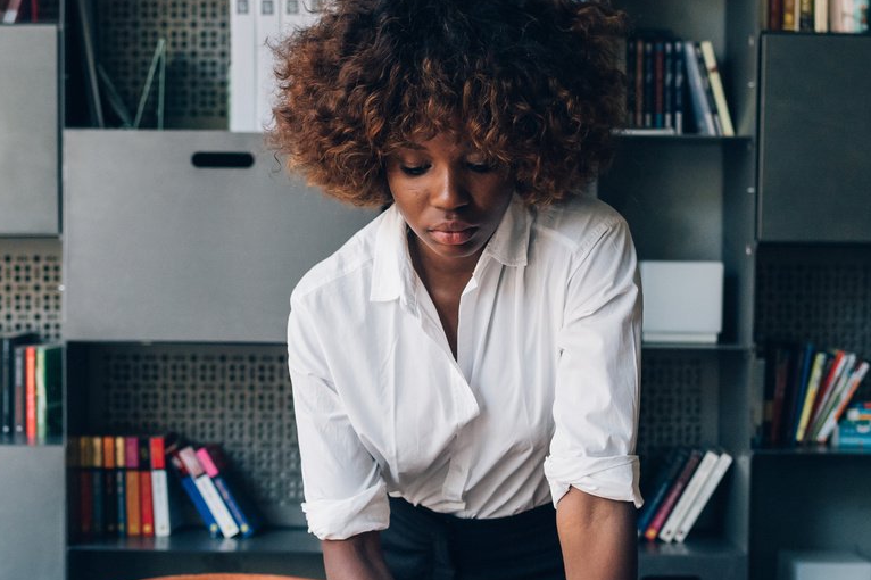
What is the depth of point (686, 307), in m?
2.94
